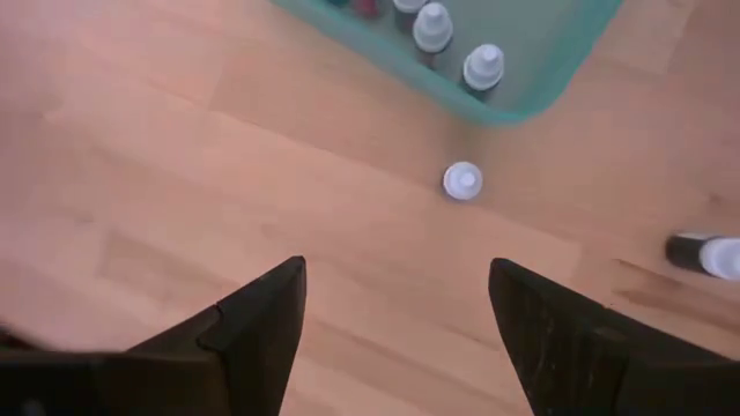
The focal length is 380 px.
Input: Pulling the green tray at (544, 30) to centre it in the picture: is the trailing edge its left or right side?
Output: right
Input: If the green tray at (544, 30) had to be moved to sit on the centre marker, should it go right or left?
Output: left
